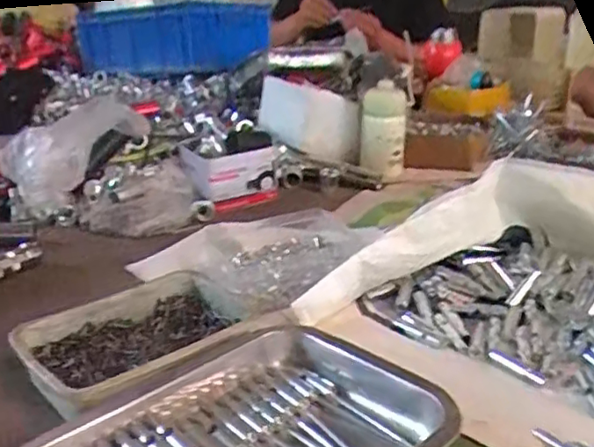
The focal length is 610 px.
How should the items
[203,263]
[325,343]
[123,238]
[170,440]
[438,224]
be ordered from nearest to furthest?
1. [170,440]
2. [325,343]
3. [438,224]
4. [203,263]
5. [123,238]

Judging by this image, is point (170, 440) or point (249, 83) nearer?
point (170, 440)

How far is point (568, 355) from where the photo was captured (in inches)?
20.13

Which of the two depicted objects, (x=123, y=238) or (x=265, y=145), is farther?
(x=265, y=145)

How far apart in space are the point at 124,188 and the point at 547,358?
562mm

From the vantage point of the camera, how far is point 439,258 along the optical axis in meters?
0.599

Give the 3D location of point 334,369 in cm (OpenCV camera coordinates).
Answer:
(2.9, 11.3, 47.6)

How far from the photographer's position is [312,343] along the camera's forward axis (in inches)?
19.02

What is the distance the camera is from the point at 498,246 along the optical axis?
2.239ft

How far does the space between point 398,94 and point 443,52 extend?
43.0cm

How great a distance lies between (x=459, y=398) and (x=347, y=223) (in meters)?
0.320

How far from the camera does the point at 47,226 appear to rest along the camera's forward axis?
802 millimetres

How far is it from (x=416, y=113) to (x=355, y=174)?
346 millimetres

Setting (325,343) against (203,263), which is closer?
(325,343)

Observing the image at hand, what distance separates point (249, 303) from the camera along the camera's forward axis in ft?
1.906

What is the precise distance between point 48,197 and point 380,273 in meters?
0.464

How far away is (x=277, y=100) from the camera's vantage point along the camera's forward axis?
100.1 centimetres

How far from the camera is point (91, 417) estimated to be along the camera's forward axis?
15.88 inches

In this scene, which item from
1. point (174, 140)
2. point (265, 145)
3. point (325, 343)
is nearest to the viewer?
point (325, 343)

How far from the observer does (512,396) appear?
1.531 ft

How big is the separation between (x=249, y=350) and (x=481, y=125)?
73.6cm

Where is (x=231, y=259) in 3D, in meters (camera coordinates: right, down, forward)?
(-0.071, 0.039, 0.662)

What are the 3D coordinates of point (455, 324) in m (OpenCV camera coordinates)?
(0.142, 0.090, 0.547)
